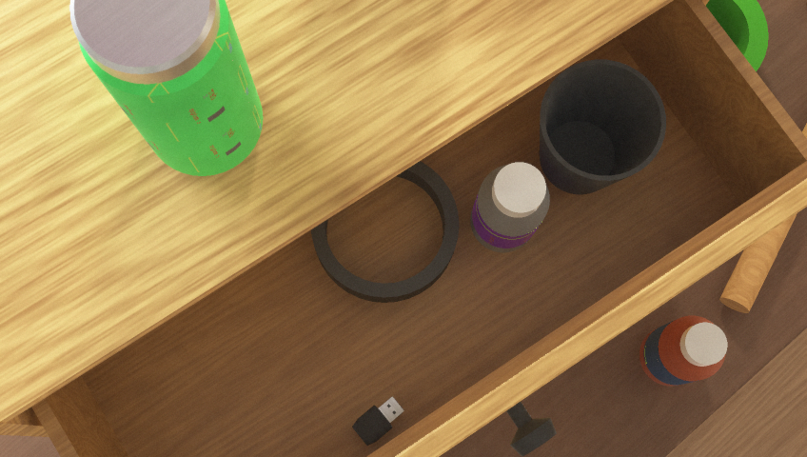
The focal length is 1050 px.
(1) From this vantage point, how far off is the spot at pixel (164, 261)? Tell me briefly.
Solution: Around 20.8 inches.
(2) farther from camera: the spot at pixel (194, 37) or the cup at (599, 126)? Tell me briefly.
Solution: The cup at (599, 126), I'd say.
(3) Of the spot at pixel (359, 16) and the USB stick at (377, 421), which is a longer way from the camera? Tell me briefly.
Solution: Probably the USB stick at (377, 421).
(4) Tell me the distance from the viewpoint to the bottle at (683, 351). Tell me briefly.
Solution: Roughly 29.3 inches from the viewpoint.
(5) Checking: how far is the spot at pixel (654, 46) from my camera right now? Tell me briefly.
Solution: I'd say 26.5 inches.
